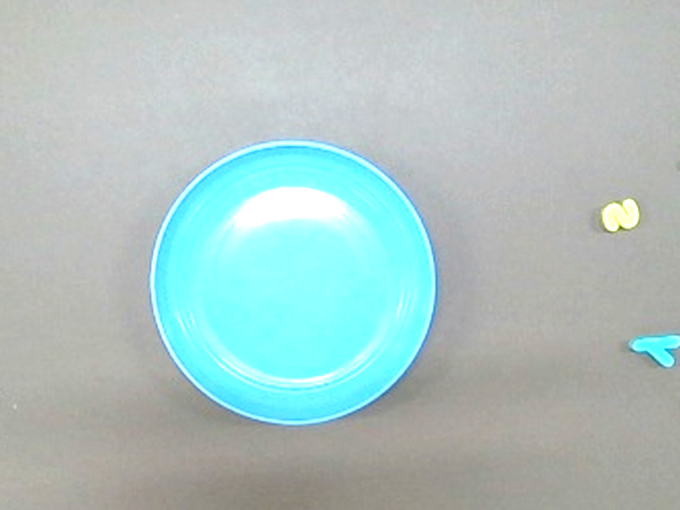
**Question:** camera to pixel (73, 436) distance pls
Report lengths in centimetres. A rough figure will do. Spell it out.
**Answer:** fifty-seven centimetres

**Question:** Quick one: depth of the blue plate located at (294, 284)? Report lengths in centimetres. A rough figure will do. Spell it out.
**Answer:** fifty-six centimetres

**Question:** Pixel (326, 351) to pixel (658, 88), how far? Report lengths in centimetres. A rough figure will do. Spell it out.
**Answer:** thirty centimetres

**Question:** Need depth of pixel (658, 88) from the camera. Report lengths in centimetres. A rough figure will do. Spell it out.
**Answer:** fifty-seven centimetres

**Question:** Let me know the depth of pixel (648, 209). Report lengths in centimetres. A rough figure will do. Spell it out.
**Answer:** fifty-eight centimetres

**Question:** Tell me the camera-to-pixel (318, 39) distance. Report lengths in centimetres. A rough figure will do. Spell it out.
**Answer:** fifty-six centimetres

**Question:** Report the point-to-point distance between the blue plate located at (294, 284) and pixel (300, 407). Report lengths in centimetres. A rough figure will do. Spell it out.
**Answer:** nine centimetres

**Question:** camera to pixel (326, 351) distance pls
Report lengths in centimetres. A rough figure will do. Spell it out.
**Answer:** fifty-six centimetres

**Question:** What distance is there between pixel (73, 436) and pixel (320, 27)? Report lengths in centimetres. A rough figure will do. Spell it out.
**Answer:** thirty-five centimetres

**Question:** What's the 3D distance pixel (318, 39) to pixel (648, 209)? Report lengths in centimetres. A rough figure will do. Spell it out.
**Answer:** twenty-six centimetres

